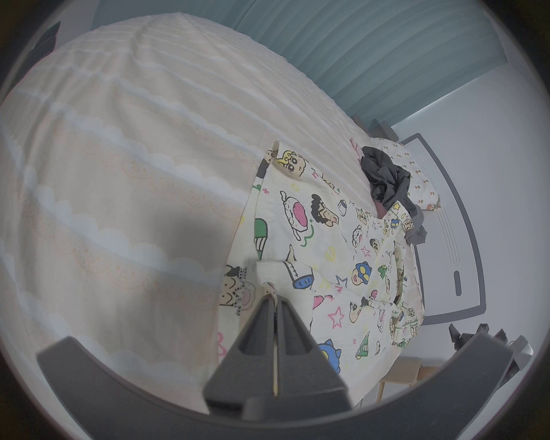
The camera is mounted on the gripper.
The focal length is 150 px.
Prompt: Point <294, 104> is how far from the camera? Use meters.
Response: 0.321 meters

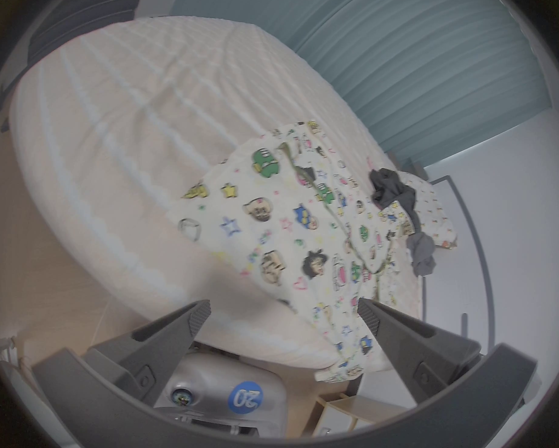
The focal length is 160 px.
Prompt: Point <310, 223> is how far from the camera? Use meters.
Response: 0.280 meters

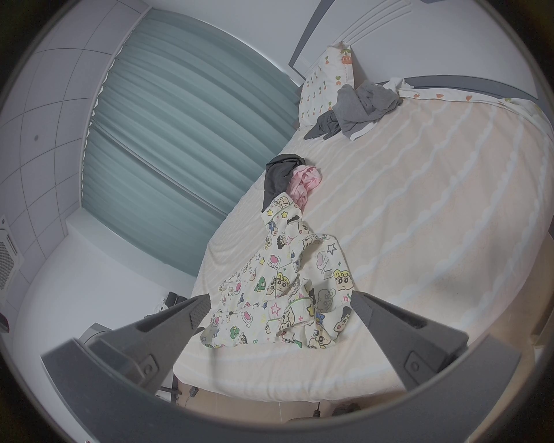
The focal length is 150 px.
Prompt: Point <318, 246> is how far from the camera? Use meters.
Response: 0.338 meters

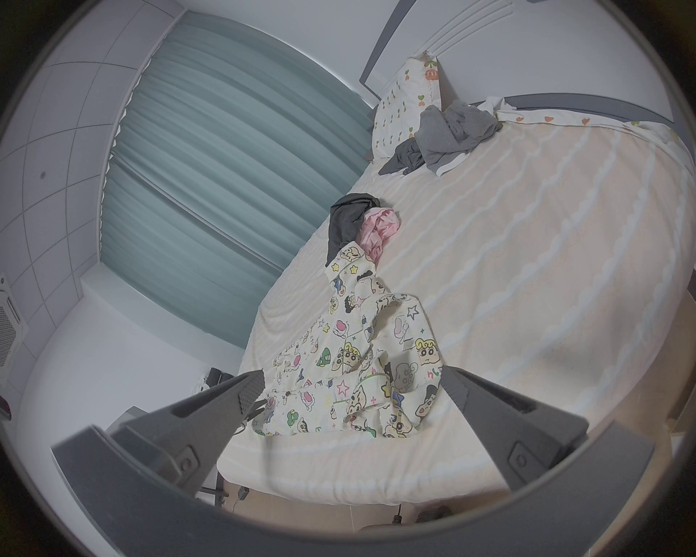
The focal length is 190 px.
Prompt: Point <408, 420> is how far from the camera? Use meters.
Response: 0.189 meters

